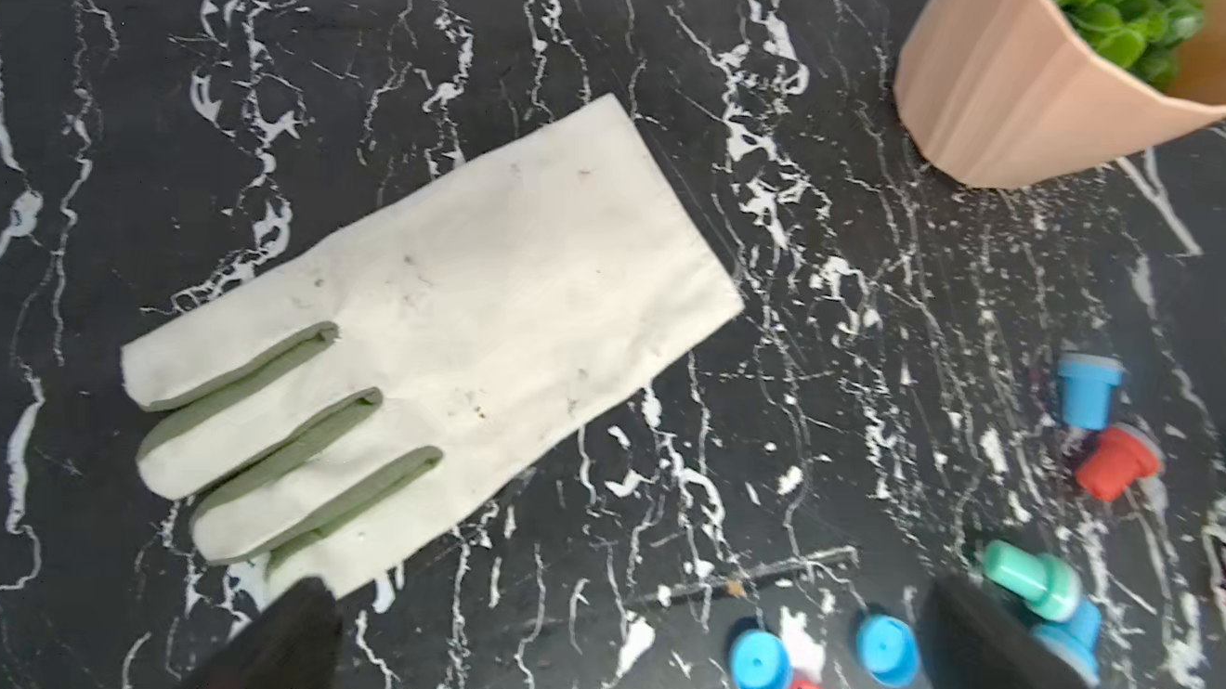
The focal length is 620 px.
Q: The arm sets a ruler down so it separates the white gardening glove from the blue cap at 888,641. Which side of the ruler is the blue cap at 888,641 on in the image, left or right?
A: Right.
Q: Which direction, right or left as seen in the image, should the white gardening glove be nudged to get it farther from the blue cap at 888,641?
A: Left.
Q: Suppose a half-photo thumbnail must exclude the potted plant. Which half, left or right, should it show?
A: Left.
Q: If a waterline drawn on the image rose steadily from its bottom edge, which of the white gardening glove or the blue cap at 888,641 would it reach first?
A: The blue cap.
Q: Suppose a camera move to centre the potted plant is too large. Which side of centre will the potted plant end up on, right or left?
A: Left.
